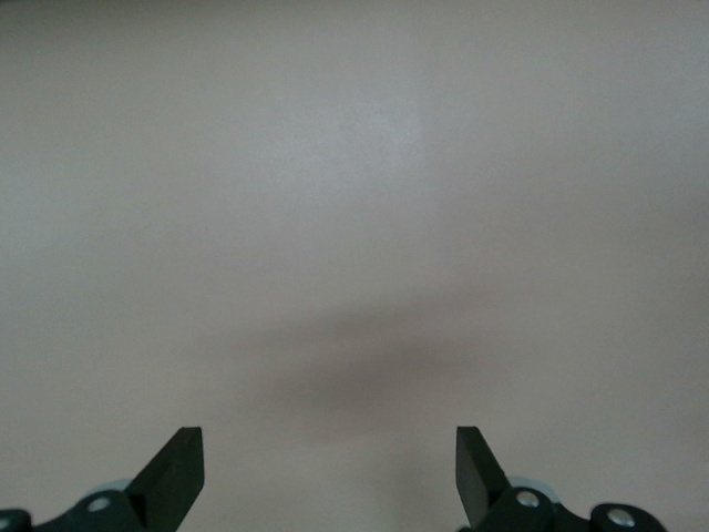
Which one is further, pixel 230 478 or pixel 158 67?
pixel 230 478

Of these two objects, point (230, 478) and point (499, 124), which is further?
point (230, 478)

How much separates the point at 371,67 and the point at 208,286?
0.37 metres

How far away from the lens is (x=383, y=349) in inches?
24.31

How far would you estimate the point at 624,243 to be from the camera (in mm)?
600

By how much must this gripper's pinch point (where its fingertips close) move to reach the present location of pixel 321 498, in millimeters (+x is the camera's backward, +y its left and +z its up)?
(-483, 44, -282)

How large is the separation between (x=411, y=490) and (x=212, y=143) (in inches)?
22.82

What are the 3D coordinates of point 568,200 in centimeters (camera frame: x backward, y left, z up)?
(-59.2, -29.2, 9.8)

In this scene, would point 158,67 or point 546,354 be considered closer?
point 158,67

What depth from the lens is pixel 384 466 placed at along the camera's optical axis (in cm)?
64.1

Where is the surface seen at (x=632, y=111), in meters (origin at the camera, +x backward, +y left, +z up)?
(-0.577, -0.372, 0.216)

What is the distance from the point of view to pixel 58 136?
57.2 centimetres

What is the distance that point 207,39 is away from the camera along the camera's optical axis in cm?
55.8

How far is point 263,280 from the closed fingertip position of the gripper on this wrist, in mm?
457

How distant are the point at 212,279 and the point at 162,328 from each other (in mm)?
103

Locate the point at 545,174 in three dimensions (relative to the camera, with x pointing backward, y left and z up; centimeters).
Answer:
(-58.7, -25.8, 13.2)

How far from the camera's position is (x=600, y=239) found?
0.60 m

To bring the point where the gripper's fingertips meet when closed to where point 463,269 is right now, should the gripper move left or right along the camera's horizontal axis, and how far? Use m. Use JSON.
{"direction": "right", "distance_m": 0.159}

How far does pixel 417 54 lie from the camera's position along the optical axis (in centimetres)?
56.4

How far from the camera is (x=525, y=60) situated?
1.858 ft

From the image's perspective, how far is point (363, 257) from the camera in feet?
1.97

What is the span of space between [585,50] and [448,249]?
1.048 feet

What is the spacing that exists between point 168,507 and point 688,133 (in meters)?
0.73

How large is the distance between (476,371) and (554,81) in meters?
0.41

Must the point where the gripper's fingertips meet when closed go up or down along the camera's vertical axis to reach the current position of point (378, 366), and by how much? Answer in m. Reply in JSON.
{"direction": "down", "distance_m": 0.076}
